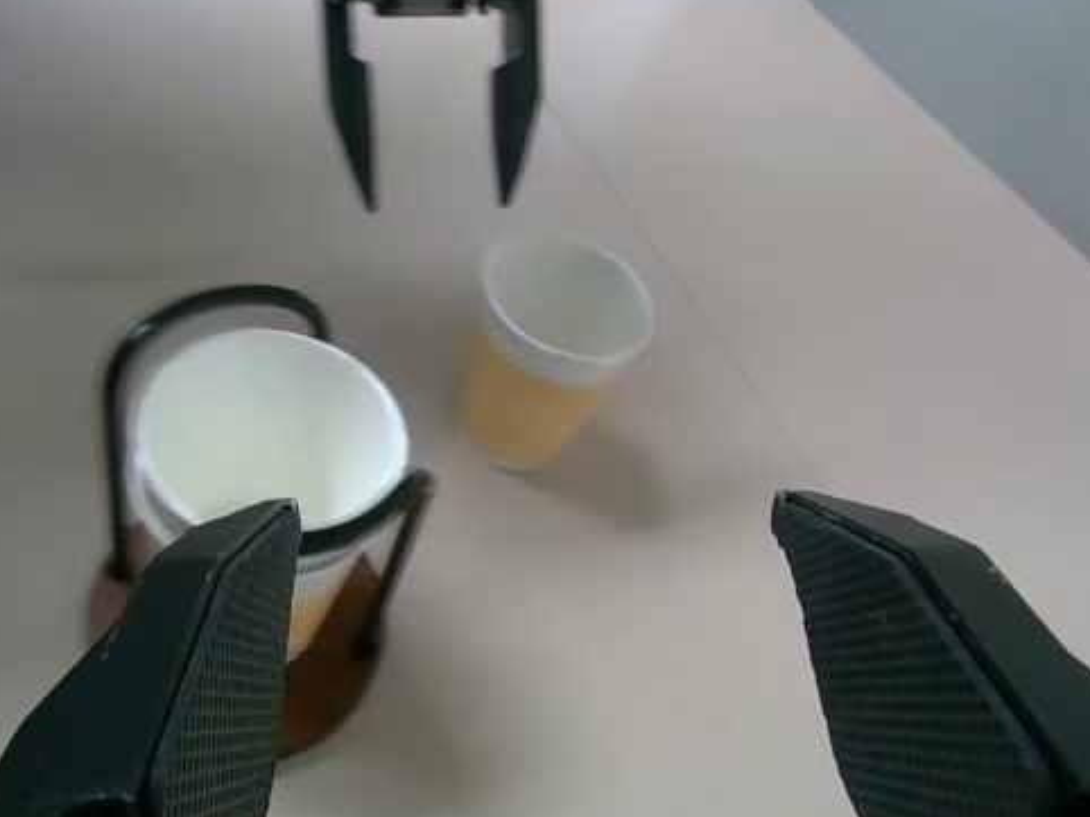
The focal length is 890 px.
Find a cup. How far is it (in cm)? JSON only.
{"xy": [566, 306], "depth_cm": 38.3}
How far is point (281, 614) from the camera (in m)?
0.097
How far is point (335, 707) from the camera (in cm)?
29.9
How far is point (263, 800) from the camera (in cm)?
8.6
